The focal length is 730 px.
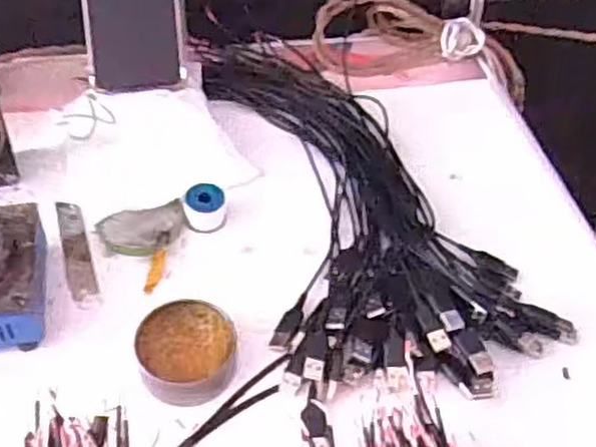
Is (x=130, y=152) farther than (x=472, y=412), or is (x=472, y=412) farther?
(x=130, y=152)

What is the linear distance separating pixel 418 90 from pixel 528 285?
0.229 m

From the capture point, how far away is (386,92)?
666 millimetres

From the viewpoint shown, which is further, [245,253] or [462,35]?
[462,35]

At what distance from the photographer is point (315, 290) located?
51.0 centimetres

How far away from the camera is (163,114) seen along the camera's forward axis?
60.0 cm

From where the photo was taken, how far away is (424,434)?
1.321 feet

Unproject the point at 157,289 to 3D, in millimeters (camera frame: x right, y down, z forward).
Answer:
(-100, 47, 515)

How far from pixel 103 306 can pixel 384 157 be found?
9.89 inches

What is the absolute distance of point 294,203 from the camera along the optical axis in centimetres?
57.2

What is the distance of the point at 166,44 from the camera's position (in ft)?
2.002

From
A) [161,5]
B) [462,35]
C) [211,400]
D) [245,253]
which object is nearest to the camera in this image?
[211,400]

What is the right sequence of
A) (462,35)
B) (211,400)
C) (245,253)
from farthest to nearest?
1. (462,35)
2. (245,253)
3. (211,400)

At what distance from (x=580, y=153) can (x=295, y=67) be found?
54.8 centimetres

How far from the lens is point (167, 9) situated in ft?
1.983

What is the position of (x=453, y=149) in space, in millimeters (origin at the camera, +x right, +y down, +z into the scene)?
(134, -63, 626)

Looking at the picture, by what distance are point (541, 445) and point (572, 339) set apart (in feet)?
0.264

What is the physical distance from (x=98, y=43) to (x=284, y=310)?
279mm

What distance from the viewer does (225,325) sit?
474mm

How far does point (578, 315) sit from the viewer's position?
505 millimetres

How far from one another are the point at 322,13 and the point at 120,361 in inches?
15.12

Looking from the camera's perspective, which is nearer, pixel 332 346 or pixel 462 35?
pixel 332 346

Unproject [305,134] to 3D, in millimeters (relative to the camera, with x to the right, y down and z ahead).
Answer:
(6, -75, 616)
